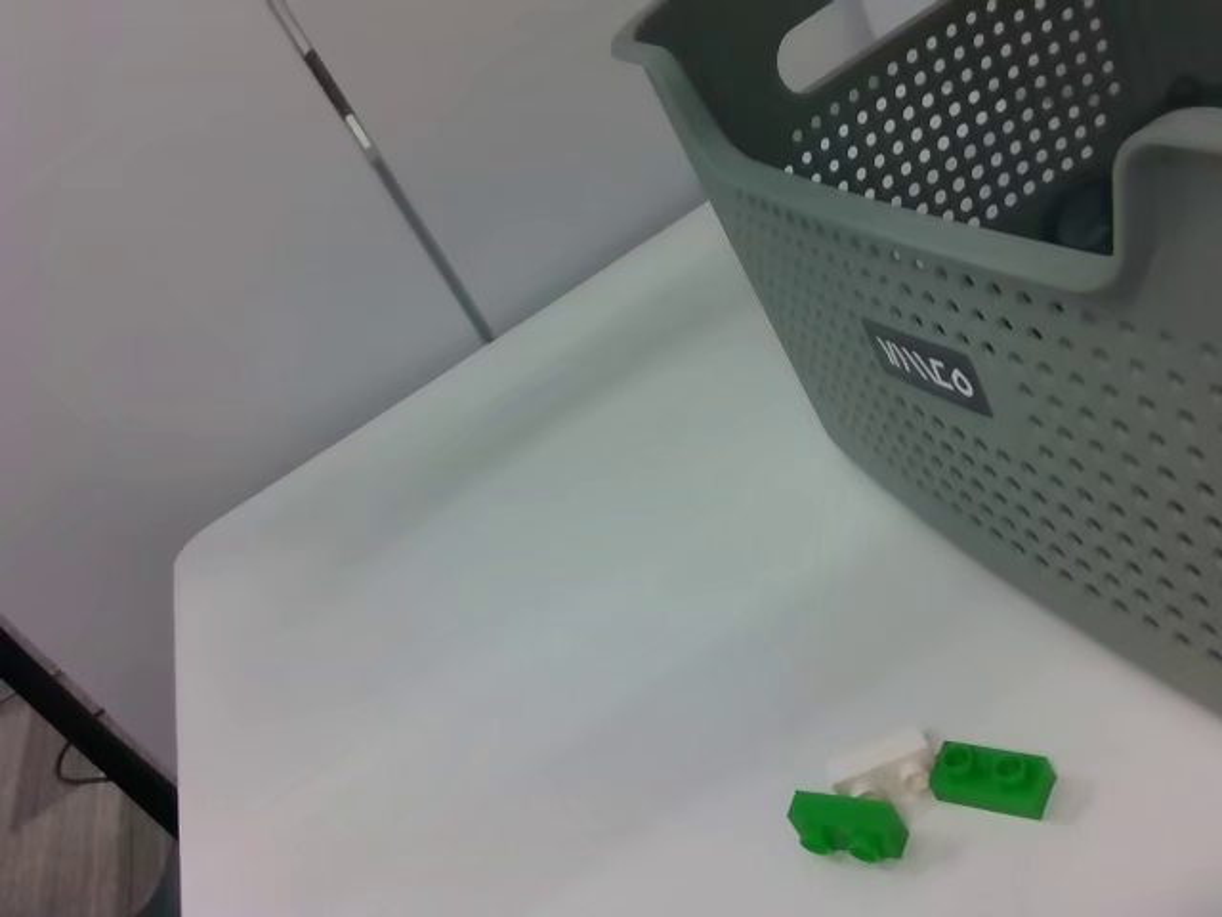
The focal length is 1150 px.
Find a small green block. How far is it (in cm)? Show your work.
Location: (982, 778)
Edges: (933, 769), (1050, 790)
Apparent size = √((1050 - 933)² + (790 - 769)²) = 119 px
True size ≈ 3.3 cm
Distance from the camera = focal length · true size / apparent size = 1150 · 3.3 / 119 = 31.9 cm
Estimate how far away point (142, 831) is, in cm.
188.5
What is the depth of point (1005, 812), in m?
0.331
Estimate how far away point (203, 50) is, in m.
0.670
